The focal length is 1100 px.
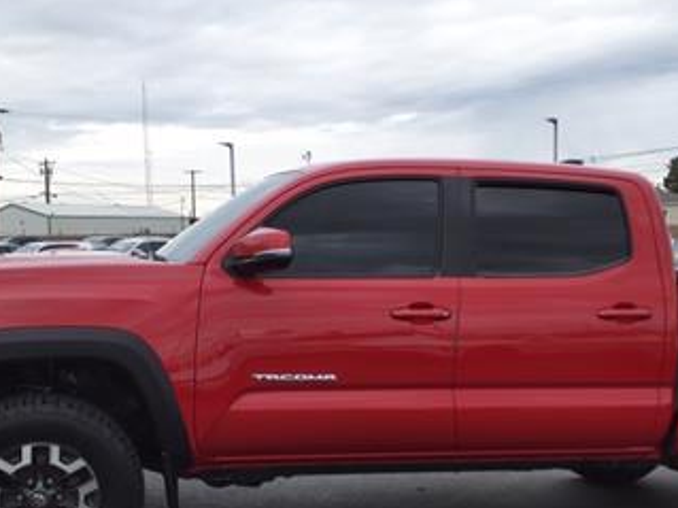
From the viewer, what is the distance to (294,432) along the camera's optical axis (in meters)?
4.79

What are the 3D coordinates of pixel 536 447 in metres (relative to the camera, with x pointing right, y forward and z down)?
(0.92, 5.03, 0.90)

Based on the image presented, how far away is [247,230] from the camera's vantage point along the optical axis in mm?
4931

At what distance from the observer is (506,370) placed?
16.2 feet

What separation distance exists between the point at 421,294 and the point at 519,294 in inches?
18.2

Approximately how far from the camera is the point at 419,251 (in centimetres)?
505

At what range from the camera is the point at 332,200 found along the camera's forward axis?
506 centimetres

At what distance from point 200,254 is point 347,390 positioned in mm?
899

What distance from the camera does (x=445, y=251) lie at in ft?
16.6

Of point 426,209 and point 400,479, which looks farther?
point 400,479

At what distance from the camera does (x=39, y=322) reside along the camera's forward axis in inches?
183

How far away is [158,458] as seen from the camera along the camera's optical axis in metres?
5.21

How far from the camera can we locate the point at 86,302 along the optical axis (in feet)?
15.4

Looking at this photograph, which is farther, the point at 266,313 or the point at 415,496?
the point at 415,496

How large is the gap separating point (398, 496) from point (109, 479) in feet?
7.76

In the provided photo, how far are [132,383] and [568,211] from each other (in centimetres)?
222

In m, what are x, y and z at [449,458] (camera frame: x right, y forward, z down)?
(0.51, 4.99, 0.94)

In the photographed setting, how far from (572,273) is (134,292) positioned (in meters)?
2.02

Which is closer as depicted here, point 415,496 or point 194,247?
point 194,247

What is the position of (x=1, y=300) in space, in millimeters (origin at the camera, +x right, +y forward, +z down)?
(-1424, 4654, 201)

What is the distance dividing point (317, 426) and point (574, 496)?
2.48 metres
